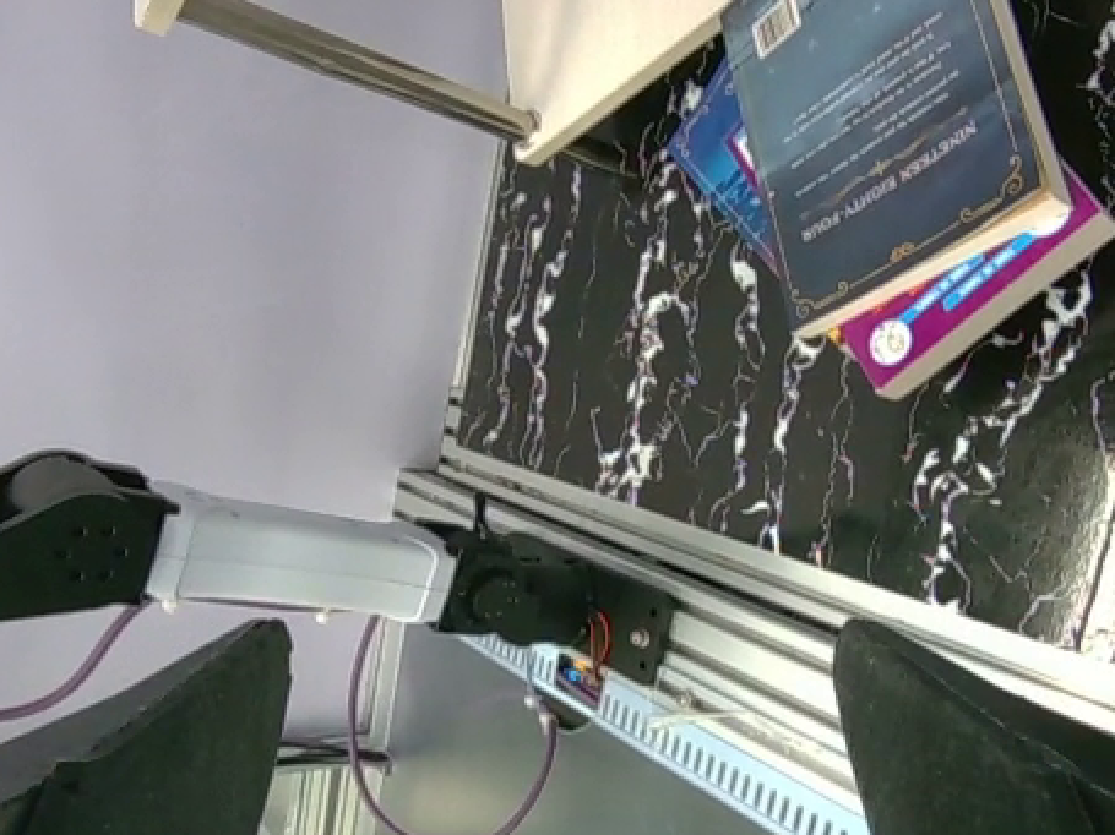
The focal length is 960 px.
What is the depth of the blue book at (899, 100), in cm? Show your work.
Real span ≈ 14.8 cm
Edge pixels: (754, 149), (1024, 60)
Span in pixels = √((1024 − 754)² + (149 − 60)²) = 284 px
Depth = focal length × real span ÷ span in pixels = 960 × 14.8 ÷ 284 = 50.0 cm
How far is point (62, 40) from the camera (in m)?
0.71
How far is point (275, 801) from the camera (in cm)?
121.0
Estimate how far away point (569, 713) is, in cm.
76.8
